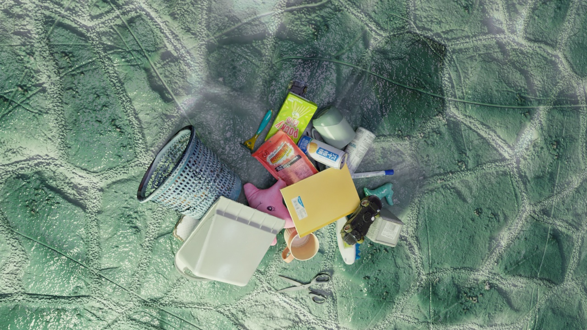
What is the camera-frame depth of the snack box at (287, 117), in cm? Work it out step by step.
Opposite edges: (290, 92), (264, 140)
Physical span across the view ≈ 15.0 cm
Apparent span = √((290 - 264)² + (140 - 92)²) = 55 px
Focal length ≈ 420 px
Distance from the camera = focal length × physical span / apparent span = 420 × 15.0 / 55 = 114.5 cm
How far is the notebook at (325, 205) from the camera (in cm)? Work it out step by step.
Opposite edges: (289, 213), (354, 185)
Physical span across the view ≈ 19.6 cm
Apparent span = √((354 - 289)² + (213 - 185)²) = 71 px
Distance from the camera = focal length × physical span / apparent span = 420 × 19.6 / 71 = 115.9 cm
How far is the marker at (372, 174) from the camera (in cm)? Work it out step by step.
Opposite edges: (351, 176), (394, 171)
Physical span across the view ≈ 12.7 cm
Apparent span = √((394 - 351)² + (176 - 171)²) = 43 px
Distance from the camera = focal length × physical span / apparent span = 420 × 12.7 / 43 = 124.0 cm
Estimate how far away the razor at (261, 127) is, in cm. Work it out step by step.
Opposite edges: (272, 111), (243, 146)
Physical span across the view ≈ 12.6 cm
Apparent span = √((272 - 243)² + (146 - 111)²) = 45 px
Distance from the camera = focal length × physical span / apparent span = 420 × 12.6 / 45 = 117.6 cm
